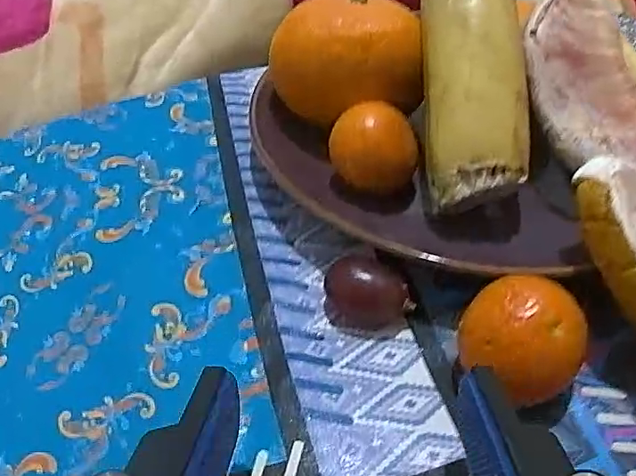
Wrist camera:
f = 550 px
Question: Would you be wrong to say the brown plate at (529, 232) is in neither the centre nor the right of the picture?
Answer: yes

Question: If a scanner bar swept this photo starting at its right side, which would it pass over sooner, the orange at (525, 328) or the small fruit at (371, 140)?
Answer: the orange

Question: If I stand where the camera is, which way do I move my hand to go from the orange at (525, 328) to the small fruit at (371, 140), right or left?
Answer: left

